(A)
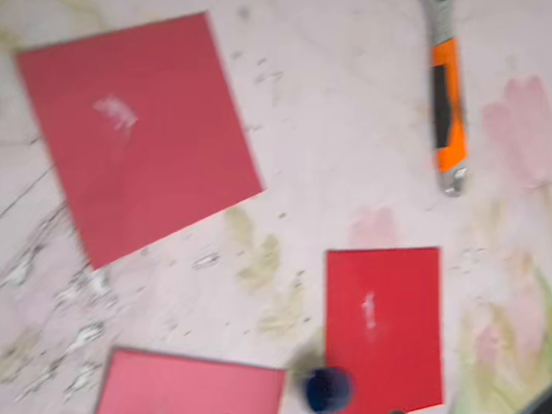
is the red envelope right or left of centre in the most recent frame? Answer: Left.
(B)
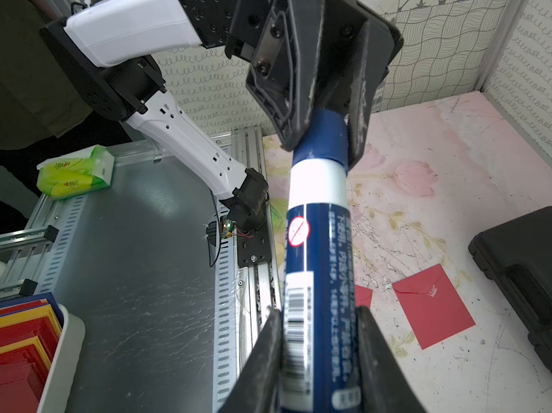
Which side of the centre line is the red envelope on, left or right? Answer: Right.
